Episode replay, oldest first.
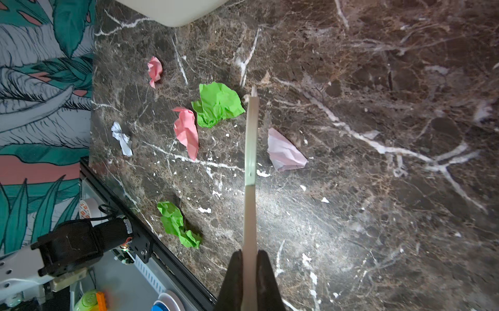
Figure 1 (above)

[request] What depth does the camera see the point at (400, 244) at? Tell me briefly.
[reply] Close to 0.179m.
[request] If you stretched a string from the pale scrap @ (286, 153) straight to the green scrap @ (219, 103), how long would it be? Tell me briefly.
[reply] About 0.121m apart.
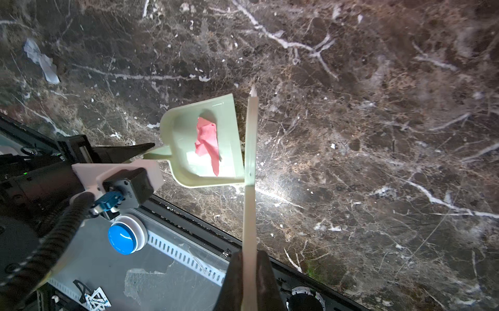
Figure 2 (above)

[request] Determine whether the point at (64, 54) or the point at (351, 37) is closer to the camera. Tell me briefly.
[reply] the point at (351, 37)
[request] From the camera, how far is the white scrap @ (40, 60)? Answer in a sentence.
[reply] It's roughly 0.347m from the lens.
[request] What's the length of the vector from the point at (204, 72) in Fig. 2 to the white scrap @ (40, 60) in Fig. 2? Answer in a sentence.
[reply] The distance is about 0.345m.
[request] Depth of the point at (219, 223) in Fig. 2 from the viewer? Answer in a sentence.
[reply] The point at (219, 223) in Fig. 2 sits about 0.358m away.
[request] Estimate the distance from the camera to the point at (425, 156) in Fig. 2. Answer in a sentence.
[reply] The point at (425, 156) in Fig. 2 sits about 0.243m away.
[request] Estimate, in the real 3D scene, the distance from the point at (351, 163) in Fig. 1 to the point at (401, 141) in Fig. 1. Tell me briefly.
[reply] approx 0.047m
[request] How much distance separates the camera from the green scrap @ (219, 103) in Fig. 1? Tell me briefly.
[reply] Somewhere near 0.258m.
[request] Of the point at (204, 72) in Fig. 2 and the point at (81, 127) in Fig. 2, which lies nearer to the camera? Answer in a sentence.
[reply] The point at (204, 72) in Fig. 2 is closer to the camera.
